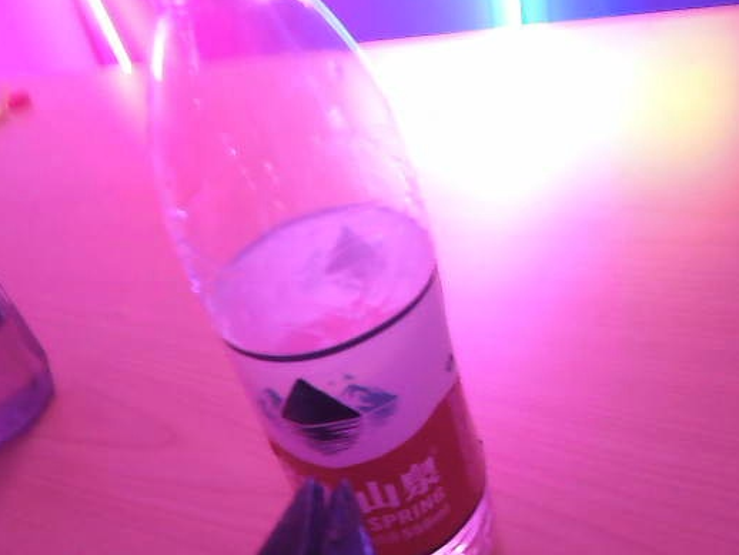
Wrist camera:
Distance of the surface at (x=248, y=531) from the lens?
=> 26.9 centimeters.
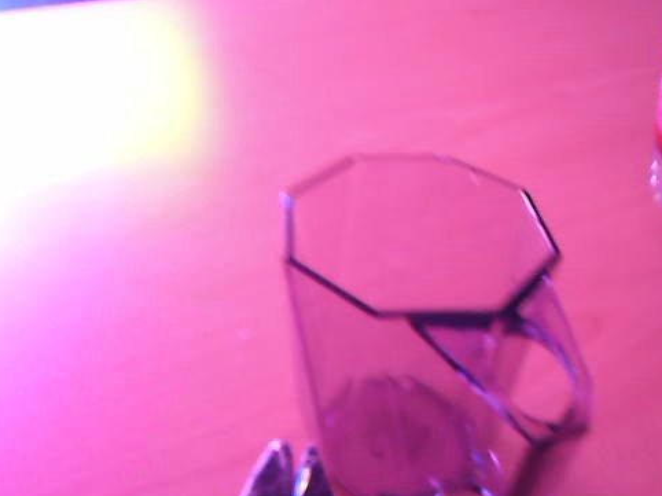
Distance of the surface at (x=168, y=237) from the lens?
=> 34.3 centimeters.
